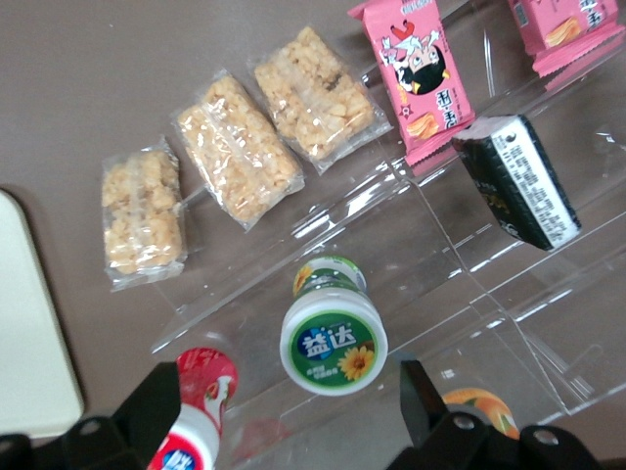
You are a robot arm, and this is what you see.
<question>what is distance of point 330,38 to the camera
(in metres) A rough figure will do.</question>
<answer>The camera is 0.31 metres from point 330,38.</answer>
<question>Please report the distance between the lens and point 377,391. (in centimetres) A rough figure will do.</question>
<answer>It's roughly 23 centimetres from the lens.</answer>
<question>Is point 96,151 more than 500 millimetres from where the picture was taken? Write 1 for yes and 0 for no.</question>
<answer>0</answer>
